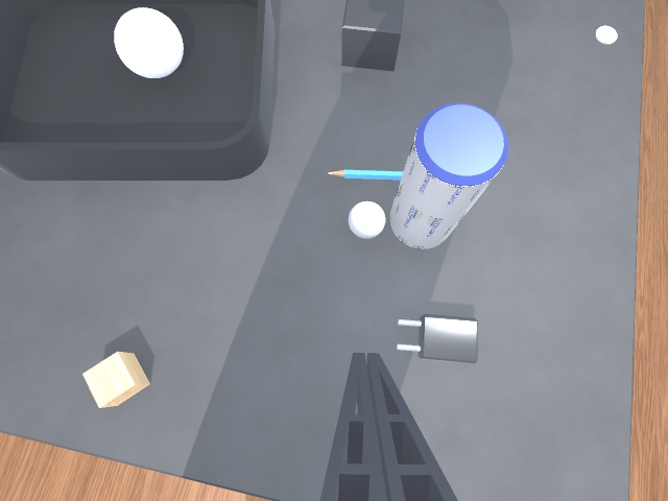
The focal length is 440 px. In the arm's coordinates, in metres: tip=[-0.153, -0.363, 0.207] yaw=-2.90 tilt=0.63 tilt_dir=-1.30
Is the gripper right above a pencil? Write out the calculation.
Pencil: at (367, 174)
Where the gripper would land if lowered vertically: (346, 373)
Offset right in the image ≈ 0.017 m
Offset up in the image ≈ 0.165 m
Image right, in the arm's axes = (cos(yaw), sin(yaw)) = (cos(-2.90), sin(-2.90)) = (-0.971, -0.239)
Image up, in the arm's axes = (-sin(yaw), cos(yaw)) = (0.239, -0.971)
Move = offset right × image right + offset up × image up = 0.017 × (-0.971, -0.239) + 0.165 × (0.239, -0.971) = (0.023, -0.164) m
Target = tip + move = (-0.153, -0.363) + (0.023, -0.164) = (-0.130, -0.527) m
Length of the move = √(0.023² + (-0.164)²) = 0.166 m
Lined up (within 0.02 m)? 0.166 ≥ 0.02, so no
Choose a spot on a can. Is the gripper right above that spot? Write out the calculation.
Can: at (446, 172)
Where the gripper would land if lowered vertically: (346, 373)
Offset right in the image ≈ 0.051 m
Offset up in the image ≈ 0.106 m
Image right, in the arm's axes = (cos(yaw), sin(yaw)) = (cos(-2.90), sin(-2.90)) = (-0.971, -0.239)
Image up, in the arm's axes = (-sin(yaw), cos(yaw)) = (0.239, -0.971)
Move = offset right × image right + offset up × image up = 0.051 × (-0.971, -0.239) + 0.106 × (0.239, -0.971) = (-0.024, -0.115) m
Target = tip + move = (-0.153, -0.363) + (-0.024, -0.115) = (-0.177, -0.478) m
Length of the move = √((-0.024)² + (-0.115)²) = 0.117 m
Lined up (within 0.02 m)? 0.117 ≥ 0.02, so no
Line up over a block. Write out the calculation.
Block: at (116, 379)
Where the gripper would land if lowered vertically: (346, 373)
Offset right in the image ≈ -0.166 m
Offset up in the image ≈ -0.008 m
Image right, in the arm's axes = (cos(yaw), sin(yaw)) = (cos(-2.90), sin(-2.90)) = (-0.971, -0.239)
Image up, in the arm's axes = (-sin(yaw), cos(yaw)) = (0.239, -0.971)
Move = offset right × image right + offset up × image up = -0.166 × (-0.971, -0.239) + (-0.008) × (0.239, -0.971) = (0.159, 0.047) m
Target = tip + move = (-0.153, -0.363) + (0.159, 0.047) = (0.006, -0.316) m
Length of the move = √(0.159² + 0.047²) = 0.166 m
Lined up to begin with (within 0.02 m)? 0.166 ≥ 0.02, so no
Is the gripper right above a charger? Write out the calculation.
Charger: at (445, 338)
Where the gripper would land if lowered vertically: (346, 373)
Offset right in the image ≈ 0.073 m
Offset up in the image ≈ 0.025 m
Image right, in the arm's axes = (cos(yaw), sin(yaw)) = (cos(-2.90), sin(-2.90)) = (-0.971, -0.239)
Image up, in the arm's axes = (-sin(yaw), cos(yaw)) = (0.239, -0.971)
Move = offset right × image right + offset up × image up = 0.073 × (-0.971, -0.239) + 0.025 × (0.239, -0.971) = (-0.065, -0.042) m
Target = tip + move = (-0.153, -0.363) + (-0.065, -0.042) = (-0.218, -0.405) m
Length of the move = √((-0.065)² + (-0.042)²) = 0.077 m
Lined up (within 0.02 m)? 0.077 ≥ 0.02, so no
